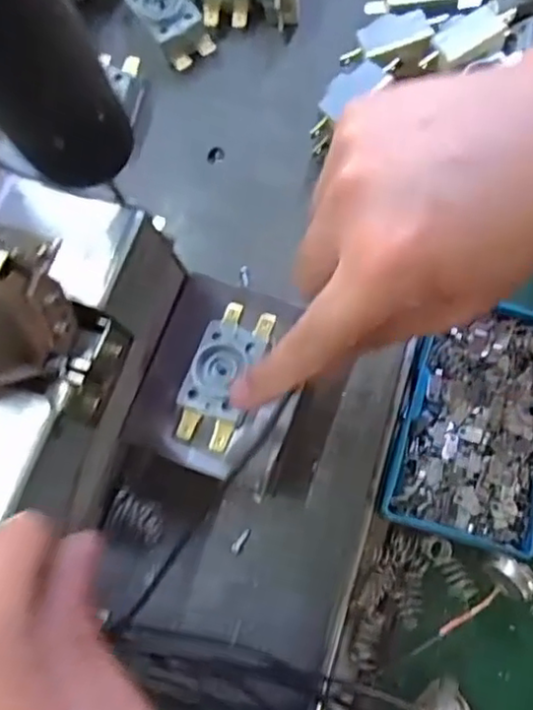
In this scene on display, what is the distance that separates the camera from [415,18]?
1.021ft

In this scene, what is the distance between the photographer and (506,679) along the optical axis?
28.3cm

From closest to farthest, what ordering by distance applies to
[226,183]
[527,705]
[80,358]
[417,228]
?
[417,228] < [80,358] < [527,705] < [226,183]

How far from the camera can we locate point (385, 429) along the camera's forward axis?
0.293 metres

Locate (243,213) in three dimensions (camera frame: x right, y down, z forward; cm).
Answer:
(-1.0, -7.2, 32.8)

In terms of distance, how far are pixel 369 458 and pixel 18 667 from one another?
19.1 centimetres

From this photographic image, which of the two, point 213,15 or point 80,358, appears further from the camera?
point 213,15

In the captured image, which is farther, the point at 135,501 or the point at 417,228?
the point at 135,501

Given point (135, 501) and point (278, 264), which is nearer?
point (135, 501)

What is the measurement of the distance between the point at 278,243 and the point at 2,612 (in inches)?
8.80

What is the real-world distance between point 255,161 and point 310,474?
0.162m

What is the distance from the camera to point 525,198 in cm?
18.3

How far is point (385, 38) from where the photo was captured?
12.10 inches

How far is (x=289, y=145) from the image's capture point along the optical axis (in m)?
0.332

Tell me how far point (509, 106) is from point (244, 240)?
0.161 m

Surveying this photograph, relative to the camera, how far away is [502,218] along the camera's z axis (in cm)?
18.3

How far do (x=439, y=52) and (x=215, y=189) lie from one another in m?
0.130

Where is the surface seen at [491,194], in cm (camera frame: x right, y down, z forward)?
(6.6, -4.7, 18.1)

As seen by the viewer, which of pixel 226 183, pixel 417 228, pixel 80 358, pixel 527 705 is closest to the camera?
pixel 417 228

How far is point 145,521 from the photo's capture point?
10.99 inches

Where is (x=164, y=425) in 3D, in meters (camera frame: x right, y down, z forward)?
(-0.041, 0.029, 0.277)

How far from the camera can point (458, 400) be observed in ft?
1.006
